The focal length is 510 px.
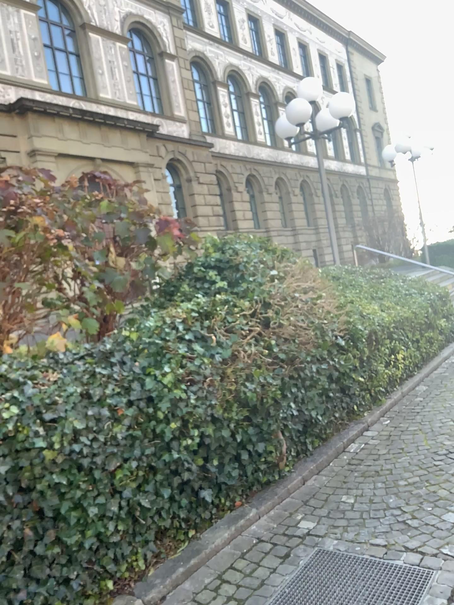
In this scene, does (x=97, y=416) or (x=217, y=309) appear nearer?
(x=97, y=416)

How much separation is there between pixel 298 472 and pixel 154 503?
4.63 feet

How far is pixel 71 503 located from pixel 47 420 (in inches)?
16.4

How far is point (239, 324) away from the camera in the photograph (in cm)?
376

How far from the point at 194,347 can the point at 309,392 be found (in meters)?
1.30

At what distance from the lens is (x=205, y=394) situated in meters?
3.31

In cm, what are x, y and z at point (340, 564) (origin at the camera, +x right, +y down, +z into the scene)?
(60, 141, 266)

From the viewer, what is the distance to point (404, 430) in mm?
4496

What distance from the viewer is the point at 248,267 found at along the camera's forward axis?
4434 millimetres

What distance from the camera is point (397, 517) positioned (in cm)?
306

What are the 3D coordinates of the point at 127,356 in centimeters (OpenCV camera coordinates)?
(-60, 37, 312)

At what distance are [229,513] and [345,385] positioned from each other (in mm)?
2013

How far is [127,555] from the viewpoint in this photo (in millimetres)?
2672

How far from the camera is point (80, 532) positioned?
2.47 metres

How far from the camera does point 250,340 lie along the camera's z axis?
12.8ft

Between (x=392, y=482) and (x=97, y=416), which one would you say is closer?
(x=97, y=416)

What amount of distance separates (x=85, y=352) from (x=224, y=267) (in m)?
1.83

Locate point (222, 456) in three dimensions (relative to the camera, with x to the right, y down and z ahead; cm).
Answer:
(-2, 108, 342)

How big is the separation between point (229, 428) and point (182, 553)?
850 millimetres

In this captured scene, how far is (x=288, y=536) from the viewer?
3.01 metres
